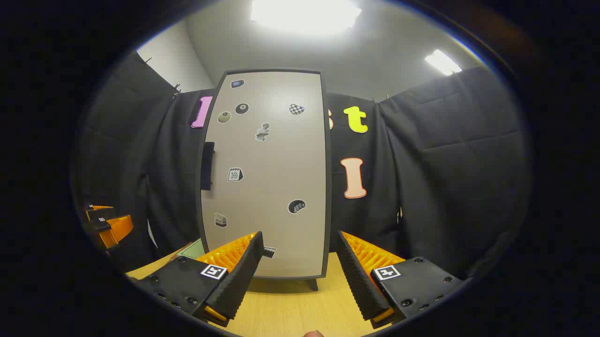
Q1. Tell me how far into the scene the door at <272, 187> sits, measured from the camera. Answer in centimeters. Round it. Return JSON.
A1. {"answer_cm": 39}

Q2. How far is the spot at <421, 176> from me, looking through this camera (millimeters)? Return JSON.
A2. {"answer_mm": 680}

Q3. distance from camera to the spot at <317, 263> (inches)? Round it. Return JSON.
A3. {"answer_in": 16}

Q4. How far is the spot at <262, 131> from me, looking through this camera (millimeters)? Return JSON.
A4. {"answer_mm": 384}

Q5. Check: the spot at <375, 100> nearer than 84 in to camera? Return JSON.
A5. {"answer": true}

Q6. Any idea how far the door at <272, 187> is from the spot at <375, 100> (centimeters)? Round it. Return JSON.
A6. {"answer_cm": 131}

